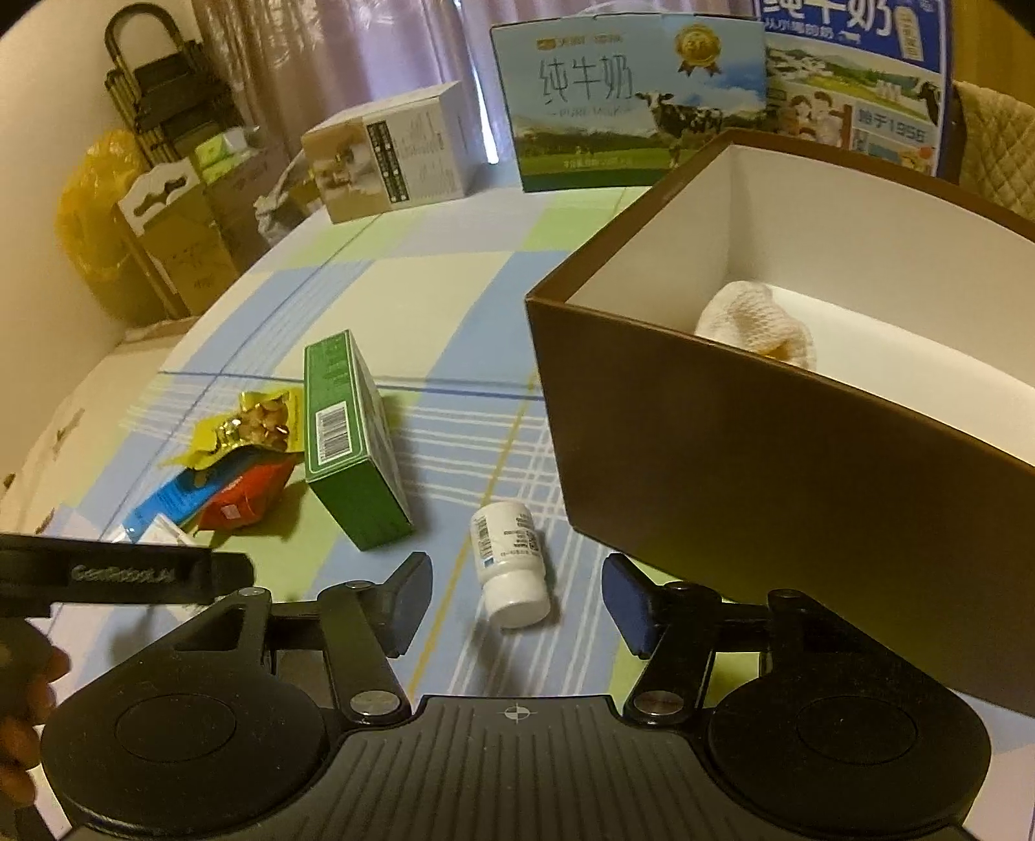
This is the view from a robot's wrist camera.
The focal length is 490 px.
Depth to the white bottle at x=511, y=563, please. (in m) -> ~0.181m
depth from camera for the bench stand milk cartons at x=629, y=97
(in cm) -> ~38.2cm
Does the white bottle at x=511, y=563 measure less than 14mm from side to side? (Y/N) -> N
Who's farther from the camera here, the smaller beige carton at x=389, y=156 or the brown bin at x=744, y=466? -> The smaller beige carton
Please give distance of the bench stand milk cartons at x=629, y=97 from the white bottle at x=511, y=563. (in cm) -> ~45.6cm
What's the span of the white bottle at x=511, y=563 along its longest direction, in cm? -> ~5.3cm
